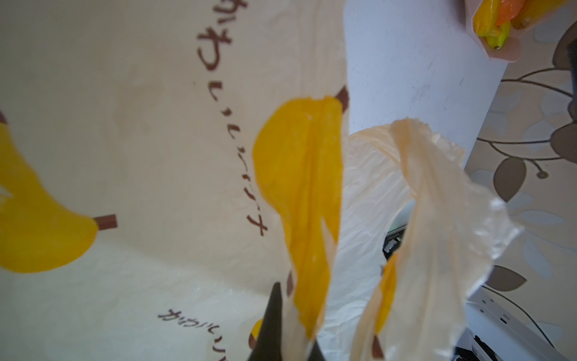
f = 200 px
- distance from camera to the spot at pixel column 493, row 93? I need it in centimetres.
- 47.6 centimetres.
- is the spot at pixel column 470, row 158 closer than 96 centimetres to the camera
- Yes.
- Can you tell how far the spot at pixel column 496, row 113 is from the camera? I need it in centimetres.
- 52.1 centimetres.
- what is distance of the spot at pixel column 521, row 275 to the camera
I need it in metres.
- 0.534 metres.
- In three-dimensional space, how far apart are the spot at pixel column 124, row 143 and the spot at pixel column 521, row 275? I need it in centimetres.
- 89.3 centimetres.
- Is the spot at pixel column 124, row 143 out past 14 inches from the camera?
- No.
